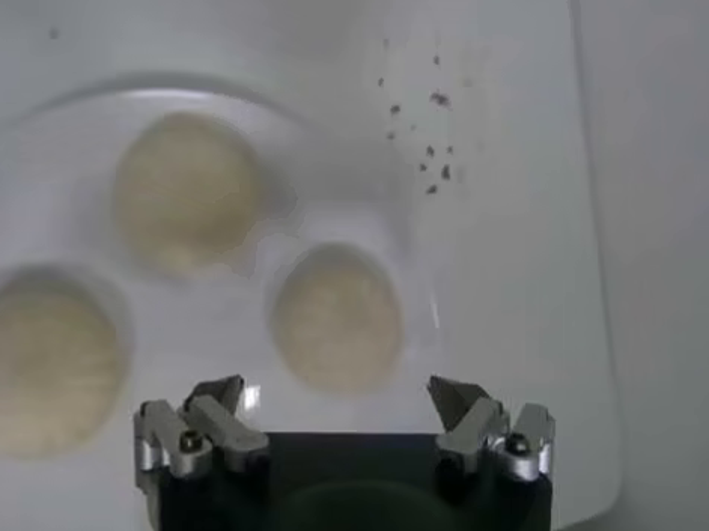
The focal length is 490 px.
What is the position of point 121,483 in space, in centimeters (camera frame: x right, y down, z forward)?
(-12.9, 12.0, 25.9)

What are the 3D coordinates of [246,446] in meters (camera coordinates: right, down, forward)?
(-0.033, 0.054, 0.146)

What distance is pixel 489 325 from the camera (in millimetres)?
364

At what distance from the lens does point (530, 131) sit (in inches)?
15.05

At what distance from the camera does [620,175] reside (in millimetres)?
411

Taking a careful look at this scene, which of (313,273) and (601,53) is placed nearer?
(313,273)

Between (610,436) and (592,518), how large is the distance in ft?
0.209

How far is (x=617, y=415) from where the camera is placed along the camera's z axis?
40.7 cm

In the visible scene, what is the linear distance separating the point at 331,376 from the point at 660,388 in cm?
25.1

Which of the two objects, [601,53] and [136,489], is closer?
[136,489]

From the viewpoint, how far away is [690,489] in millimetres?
362

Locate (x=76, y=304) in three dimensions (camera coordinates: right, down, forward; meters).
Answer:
(-0.150, 0.021, 0.252)

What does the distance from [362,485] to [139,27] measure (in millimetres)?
268

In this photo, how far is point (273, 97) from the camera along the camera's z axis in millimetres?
302

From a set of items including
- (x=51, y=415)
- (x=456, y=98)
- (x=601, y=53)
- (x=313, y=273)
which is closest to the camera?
(x=51, y=415)

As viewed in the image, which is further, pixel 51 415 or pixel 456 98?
pixel 456 98

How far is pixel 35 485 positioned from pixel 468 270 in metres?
0.295

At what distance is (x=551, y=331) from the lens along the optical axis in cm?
38.5

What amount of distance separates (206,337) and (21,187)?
126mm

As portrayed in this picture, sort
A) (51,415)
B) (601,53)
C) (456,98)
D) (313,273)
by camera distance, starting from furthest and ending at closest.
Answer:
(601,53) > (456,98) > (313,273) > (51,415)

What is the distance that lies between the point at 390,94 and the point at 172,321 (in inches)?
8.07

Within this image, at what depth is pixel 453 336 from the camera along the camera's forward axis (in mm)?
351

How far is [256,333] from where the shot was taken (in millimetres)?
294
